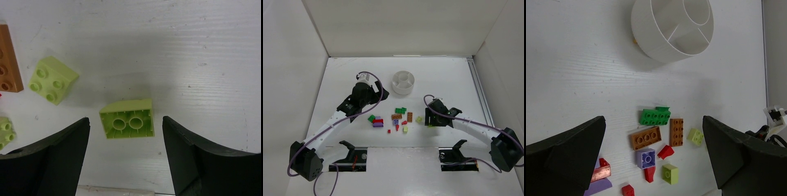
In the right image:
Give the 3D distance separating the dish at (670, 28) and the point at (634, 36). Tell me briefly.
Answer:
Best guess: 72 millimetres.
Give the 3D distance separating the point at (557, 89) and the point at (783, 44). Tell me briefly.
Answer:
Best guess: 805 millimetres.
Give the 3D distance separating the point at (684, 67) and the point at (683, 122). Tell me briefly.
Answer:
Best guess: 135 millimetres.
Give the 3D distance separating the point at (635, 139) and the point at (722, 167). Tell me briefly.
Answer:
Best guess: 233 millimetres.
